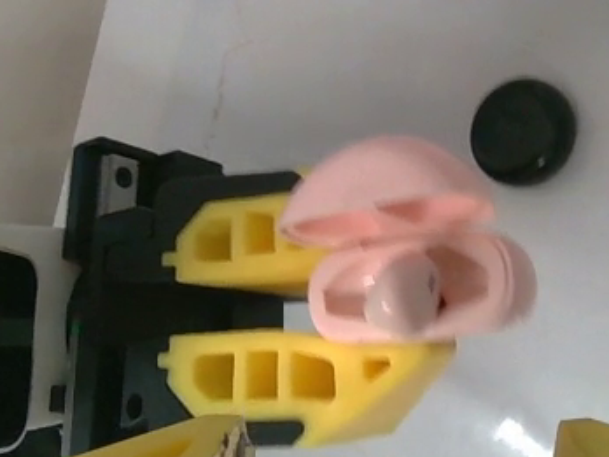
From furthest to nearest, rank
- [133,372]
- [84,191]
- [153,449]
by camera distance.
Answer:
[84,191] > [133,372] > [153,449]

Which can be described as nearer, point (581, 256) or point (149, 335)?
point (149, 335)

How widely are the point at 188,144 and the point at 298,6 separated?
135 millimetres

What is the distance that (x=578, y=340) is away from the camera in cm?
28.3

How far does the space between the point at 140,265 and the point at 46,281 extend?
27 mm

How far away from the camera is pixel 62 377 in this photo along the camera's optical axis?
18.7cm

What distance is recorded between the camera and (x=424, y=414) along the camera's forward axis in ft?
1.113

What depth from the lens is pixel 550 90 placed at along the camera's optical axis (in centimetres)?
28.4

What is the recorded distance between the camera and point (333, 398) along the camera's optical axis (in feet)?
0.494

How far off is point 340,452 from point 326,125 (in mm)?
184

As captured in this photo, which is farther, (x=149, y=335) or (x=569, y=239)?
(x=569, y=239)

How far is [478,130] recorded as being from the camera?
304mm

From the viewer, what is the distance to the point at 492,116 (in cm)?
29.9

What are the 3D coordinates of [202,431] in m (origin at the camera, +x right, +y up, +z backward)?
(-0.012, -0.025, -0.087)

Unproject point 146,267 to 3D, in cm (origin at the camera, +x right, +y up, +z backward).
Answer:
(-3.8, -0.9, -17.4)

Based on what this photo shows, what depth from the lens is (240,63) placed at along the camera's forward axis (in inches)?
18.34

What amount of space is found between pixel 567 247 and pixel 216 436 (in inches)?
9.40

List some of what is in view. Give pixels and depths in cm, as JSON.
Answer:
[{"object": "black round case", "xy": [522, 126], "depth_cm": 28.8}]
